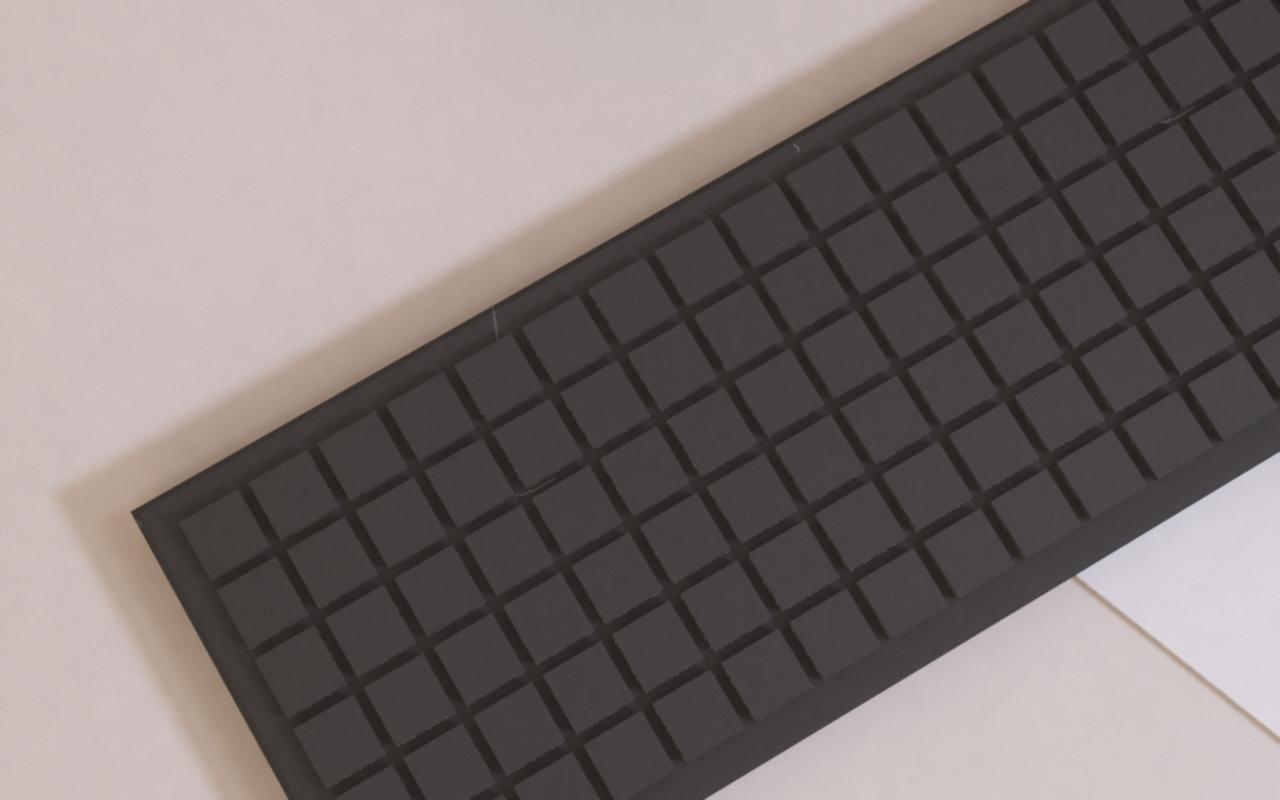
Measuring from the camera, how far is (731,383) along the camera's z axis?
0.509 meters

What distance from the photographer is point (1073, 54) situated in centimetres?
52.3

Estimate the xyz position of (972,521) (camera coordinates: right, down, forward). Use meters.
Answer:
(0.080, 0.029, 0.500)

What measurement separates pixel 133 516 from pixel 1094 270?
0.797 ft

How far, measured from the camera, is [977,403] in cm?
50.5

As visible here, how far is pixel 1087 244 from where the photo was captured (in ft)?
1.694

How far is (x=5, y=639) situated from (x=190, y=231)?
4.42 inches

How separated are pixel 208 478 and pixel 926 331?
179 mm

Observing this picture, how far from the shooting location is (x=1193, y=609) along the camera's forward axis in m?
0.513

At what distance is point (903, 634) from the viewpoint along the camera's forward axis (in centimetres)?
49.7

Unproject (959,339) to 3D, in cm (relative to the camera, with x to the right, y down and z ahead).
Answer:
(7.8, -1.5, 50.8)

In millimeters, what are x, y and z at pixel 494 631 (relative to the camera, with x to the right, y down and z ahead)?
(-35, 55, 494)

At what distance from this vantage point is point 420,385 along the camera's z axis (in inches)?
19.88

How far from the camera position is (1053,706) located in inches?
20.09

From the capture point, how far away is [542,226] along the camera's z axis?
1.748 ft

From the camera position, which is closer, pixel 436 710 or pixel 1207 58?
pixel 436 710

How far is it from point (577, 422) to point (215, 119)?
12.7 centimetres

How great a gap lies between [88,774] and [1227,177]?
0.318 metres

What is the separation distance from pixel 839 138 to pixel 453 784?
7.30 inches
